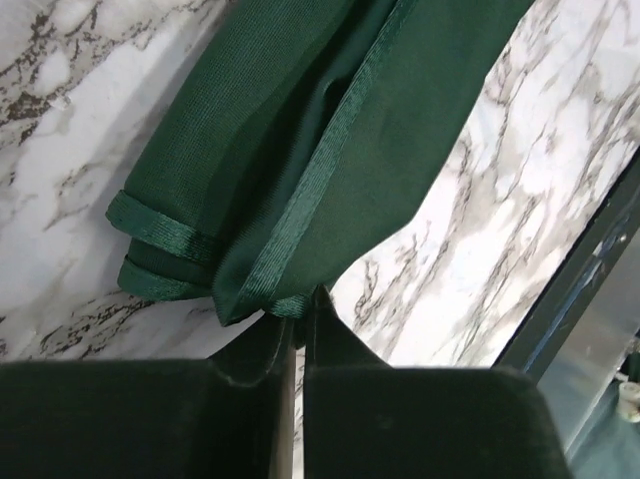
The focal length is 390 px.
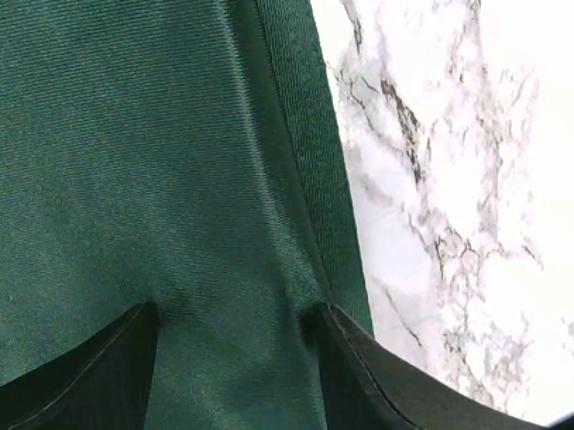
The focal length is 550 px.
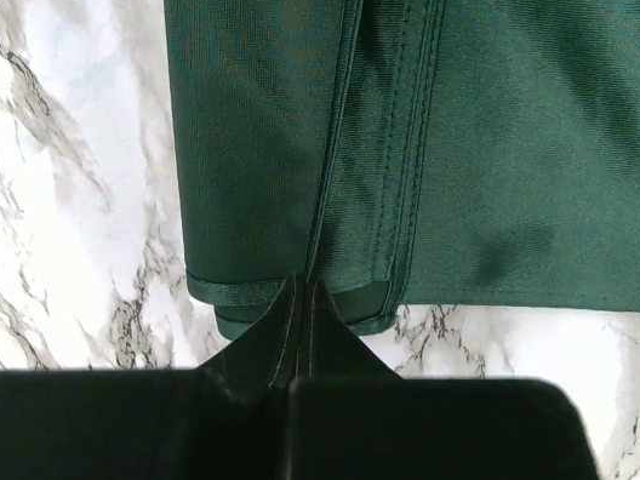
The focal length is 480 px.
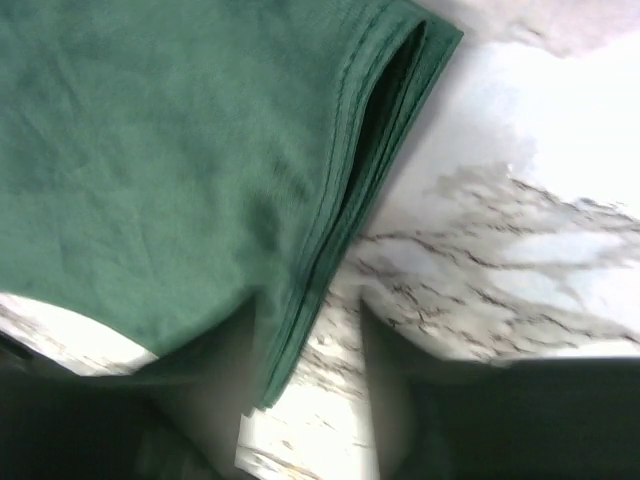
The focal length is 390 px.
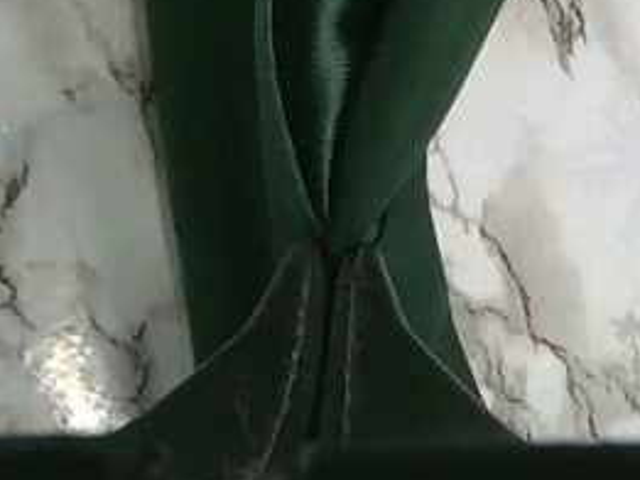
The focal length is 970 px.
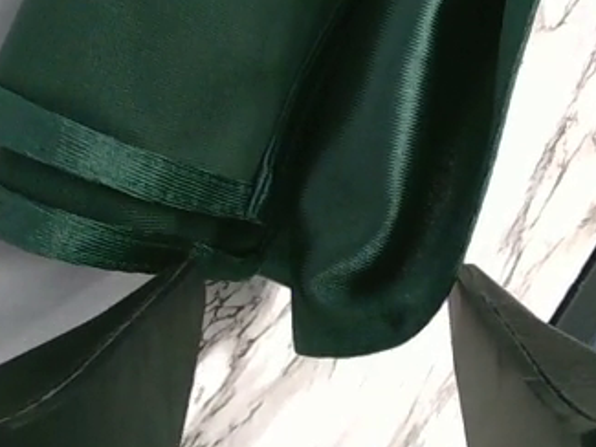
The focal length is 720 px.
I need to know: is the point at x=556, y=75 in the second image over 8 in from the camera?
no
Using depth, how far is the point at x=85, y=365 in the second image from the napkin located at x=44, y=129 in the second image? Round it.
~2 in
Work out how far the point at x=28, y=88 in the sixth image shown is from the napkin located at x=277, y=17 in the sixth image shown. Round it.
~2 in
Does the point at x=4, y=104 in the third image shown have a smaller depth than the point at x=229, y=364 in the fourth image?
no
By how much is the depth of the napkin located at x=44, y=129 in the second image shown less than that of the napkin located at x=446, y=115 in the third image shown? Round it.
1 in
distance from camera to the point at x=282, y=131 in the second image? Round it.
~5 in
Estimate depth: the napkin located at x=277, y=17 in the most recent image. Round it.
~6 in
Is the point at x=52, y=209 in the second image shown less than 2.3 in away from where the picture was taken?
no
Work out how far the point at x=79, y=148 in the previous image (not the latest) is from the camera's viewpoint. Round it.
~7 in
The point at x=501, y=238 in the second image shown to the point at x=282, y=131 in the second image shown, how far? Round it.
~3 in
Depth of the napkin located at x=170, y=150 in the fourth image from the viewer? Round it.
~6 in
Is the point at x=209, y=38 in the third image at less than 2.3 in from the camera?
no
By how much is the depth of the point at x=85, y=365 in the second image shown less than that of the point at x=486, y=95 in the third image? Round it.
2 in
